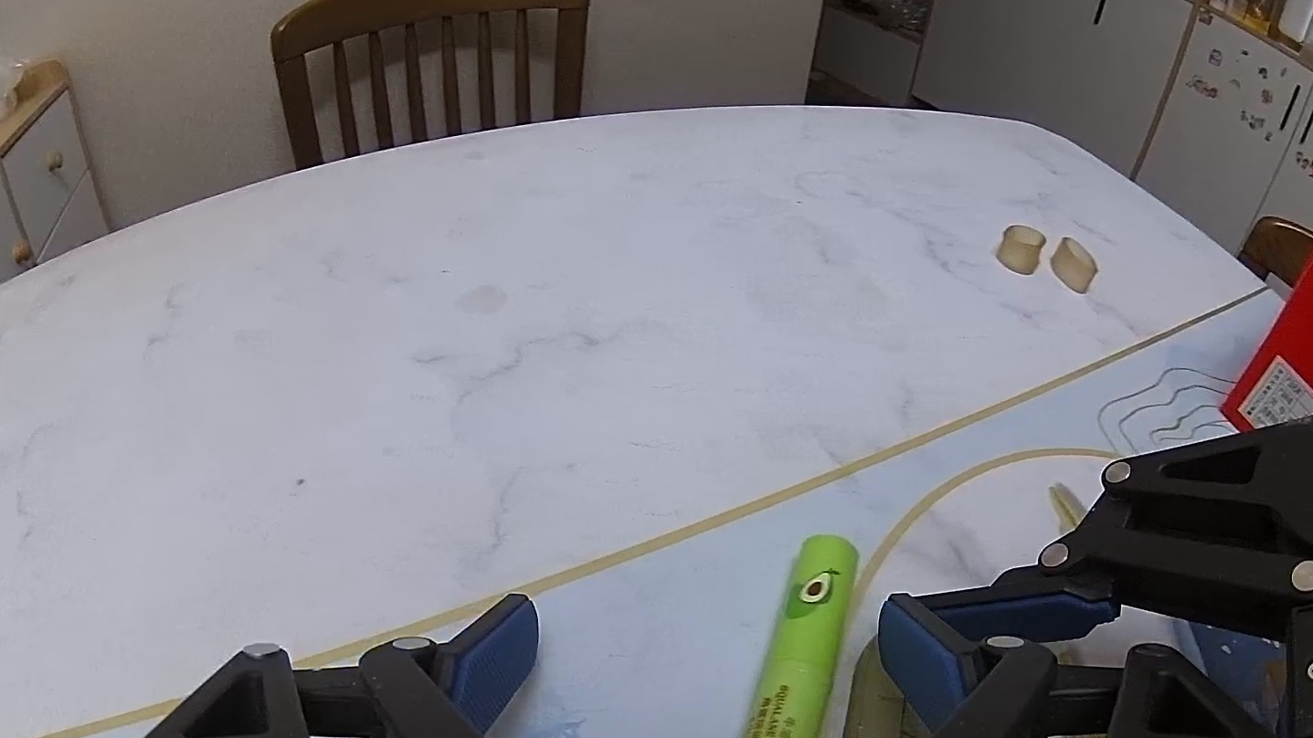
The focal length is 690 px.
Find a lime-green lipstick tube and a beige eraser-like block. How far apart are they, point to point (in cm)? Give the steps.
Lime-green lipstick tube: pixel (795, 685), depth ≈ 15.4 cm
Beige eraser-like block: pixel (1018, 252), depth ≈ 33.1 cm
Gap across the image ≈ 21.5 cm
Depth gap = 33.1 - 15.4 = 17.7 cm
Straight-line distance = √(gap across the image² + depth gap²) = √(21.5² + 17.7²) = 27.8 cm
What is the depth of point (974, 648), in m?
0.114
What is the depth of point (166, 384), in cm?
21.0
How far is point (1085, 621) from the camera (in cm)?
13.4
